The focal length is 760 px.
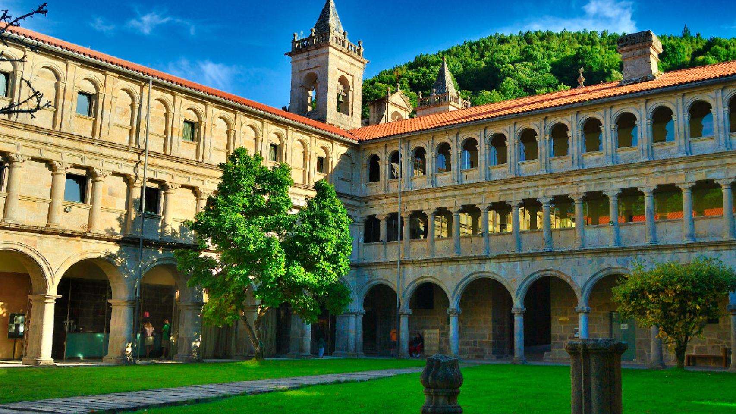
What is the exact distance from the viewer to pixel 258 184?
87.9ft

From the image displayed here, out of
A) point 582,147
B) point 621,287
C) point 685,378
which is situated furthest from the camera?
point 582,147

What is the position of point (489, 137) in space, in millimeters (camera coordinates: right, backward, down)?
(5169, -32312, -2937)

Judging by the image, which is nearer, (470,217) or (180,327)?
(180,327)

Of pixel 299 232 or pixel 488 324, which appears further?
pixel 488 324

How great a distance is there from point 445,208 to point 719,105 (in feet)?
37.8

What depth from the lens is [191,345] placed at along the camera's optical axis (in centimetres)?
2803

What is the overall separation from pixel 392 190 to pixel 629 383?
60.2 ft

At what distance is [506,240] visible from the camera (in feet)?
102

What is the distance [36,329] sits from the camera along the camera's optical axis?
24.5m

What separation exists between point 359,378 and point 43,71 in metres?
15.2

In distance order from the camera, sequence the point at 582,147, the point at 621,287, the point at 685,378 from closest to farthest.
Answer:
the point at 685,378
the point at 621,287
the point at 582,147

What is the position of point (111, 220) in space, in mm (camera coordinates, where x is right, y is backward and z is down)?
(-8959, -26656, 460)

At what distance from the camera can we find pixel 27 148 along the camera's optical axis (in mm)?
24625

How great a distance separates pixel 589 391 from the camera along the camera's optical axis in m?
7.52

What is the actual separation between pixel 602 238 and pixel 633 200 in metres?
2.22

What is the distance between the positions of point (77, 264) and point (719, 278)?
73.1 ft

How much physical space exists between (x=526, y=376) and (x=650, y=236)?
9.80 metres

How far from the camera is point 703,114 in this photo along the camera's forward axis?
28.1m

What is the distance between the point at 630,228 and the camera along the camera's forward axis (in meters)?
28.1

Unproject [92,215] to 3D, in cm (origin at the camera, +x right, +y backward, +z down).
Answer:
(-941, -2608, 29)

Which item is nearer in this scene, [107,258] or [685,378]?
[685,378]

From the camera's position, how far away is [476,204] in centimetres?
3209
